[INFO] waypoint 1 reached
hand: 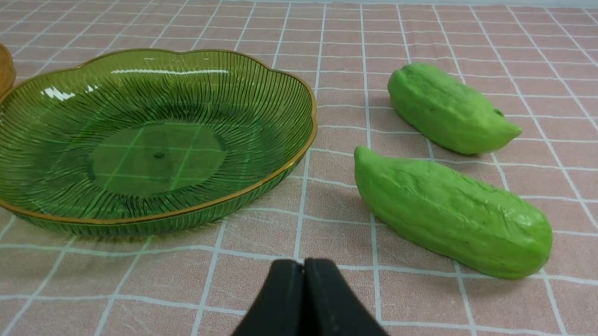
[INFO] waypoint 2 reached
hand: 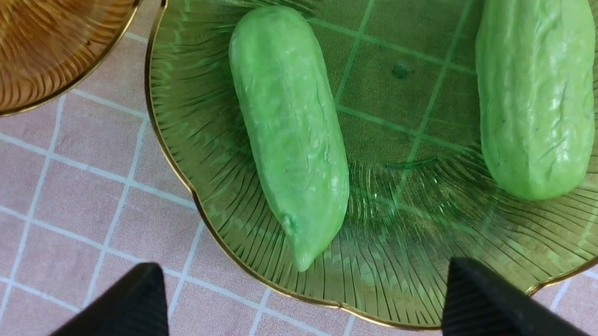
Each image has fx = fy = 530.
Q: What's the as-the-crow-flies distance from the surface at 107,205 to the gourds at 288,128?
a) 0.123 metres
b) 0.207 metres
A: a
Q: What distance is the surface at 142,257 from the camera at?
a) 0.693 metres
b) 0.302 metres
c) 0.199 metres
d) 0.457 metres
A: b
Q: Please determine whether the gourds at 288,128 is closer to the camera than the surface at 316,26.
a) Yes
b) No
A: a
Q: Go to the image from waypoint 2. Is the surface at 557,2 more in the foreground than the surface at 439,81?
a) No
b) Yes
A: b
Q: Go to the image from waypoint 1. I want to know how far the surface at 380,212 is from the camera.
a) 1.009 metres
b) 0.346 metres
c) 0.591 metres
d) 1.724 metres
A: b
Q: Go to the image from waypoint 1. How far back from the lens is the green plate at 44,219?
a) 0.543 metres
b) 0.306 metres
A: b
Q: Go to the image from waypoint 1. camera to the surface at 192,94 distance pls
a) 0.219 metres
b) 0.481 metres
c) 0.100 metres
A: b
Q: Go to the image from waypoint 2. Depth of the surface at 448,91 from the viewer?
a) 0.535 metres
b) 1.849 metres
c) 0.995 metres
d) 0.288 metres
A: d
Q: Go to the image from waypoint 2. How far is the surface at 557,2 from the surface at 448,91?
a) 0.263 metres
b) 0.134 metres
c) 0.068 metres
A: c
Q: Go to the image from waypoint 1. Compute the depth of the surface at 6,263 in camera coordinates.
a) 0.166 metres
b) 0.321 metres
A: b
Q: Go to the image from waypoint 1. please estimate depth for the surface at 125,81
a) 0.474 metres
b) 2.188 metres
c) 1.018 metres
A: a
